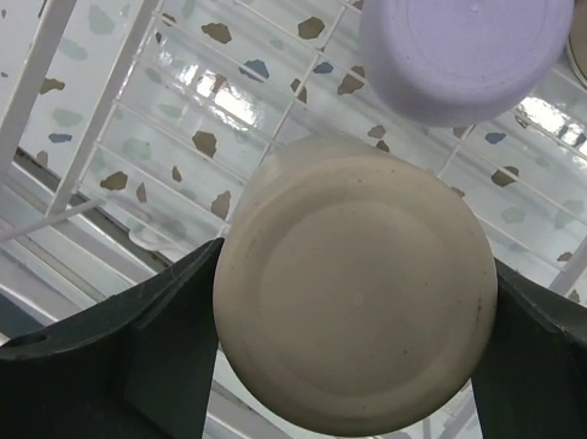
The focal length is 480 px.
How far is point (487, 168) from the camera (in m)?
0.286
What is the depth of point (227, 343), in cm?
10.6
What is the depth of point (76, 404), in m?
0.066
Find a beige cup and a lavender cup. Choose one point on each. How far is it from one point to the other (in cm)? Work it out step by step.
Beige cup: at (354, 298), depth ≈ 10.6 cm
Lavender cup: at (471, 9), depth ≈ 12.7 cm
Difference across the image ≈ 8.0 cm
Depth difference = 12.7 - 10.6 = 2.1 cm
Distance = √(difference across the image² + depth difference²) = √(8.0² + 2.1²) = 8.3 cm
